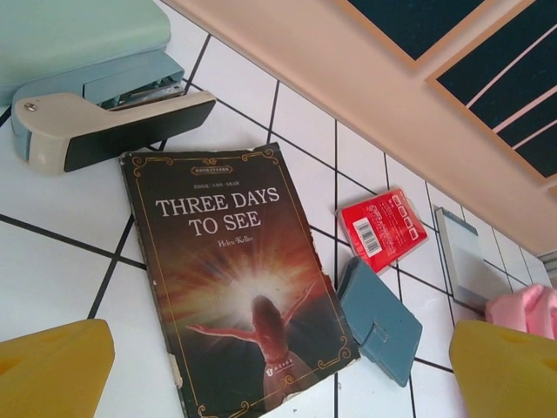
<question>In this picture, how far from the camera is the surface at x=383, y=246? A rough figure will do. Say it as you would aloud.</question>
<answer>Forty centimetres</answer>
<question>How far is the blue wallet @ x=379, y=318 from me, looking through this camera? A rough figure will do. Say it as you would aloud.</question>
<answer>Thirty-three centimetres</answer>
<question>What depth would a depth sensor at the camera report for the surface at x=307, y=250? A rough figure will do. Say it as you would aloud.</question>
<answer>Thirty-one centimetres</answer>
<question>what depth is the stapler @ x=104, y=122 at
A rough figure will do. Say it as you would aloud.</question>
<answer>Twenty-three centimetres</answer>
